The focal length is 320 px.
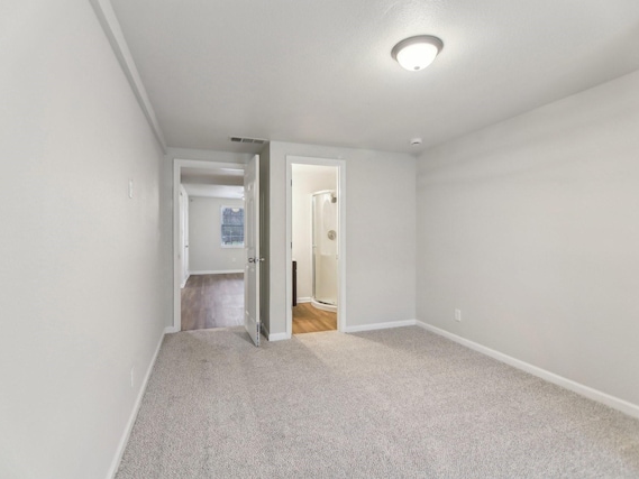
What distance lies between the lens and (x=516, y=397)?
2.40m

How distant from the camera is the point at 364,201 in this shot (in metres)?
4.06

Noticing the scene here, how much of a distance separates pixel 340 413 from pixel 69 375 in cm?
162

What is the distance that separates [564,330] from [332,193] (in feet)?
11.5

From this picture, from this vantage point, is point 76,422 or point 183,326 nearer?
point 76,422

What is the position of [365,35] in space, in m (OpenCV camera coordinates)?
(0.24, -1.09, 1.72)

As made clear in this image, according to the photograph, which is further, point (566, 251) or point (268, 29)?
point (566, 251)

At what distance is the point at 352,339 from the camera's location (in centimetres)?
372

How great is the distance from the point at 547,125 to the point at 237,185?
19.8 feet

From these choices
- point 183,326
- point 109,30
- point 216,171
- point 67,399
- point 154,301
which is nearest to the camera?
point 67,399

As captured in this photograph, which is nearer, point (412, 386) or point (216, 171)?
point (412, 386)

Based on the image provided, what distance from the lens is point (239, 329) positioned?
4159 millimetres

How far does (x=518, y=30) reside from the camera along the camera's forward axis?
5.59 ft

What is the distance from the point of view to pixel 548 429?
2.01m

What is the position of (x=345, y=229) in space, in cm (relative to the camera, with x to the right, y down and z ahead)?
(31, -12, 395)

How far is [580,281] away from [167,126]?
12.4 ft

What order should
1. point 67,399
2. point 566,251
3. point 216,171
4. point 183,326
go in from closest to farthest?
1. point 67,399
2. point 566,251
3. point 183,326
4. point 216,171

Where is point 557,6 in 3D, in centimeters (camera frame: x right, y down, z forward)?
(112, -110, 154)

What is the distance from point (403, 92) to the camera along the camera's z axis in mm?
2406

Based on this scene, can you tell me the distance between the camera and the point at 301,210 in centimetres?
580

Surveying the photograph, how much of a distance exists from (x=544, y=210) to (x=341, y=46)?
2118 mm

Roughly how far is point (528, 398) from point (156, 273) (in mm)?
3413

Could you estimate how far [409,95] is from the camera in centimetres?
247
